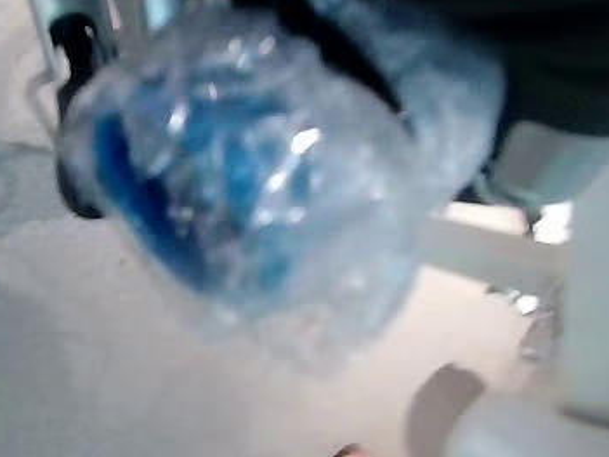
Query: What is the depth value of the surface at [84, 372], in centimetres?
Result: Maybe 59.0cm.
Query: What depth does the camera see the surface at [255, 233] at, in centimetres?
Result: I'd estimate 7.5cm.
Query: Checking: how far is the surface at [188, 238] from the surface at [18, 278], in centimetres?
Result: Just about 51.7cm.
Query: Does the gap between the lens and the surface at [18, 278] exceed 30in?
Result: no
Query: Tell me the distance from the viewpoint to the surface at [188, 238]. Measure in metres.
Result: Roughly 0.081m from the viewpoint.
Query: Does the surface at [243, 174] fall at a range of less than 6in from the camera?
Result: yes
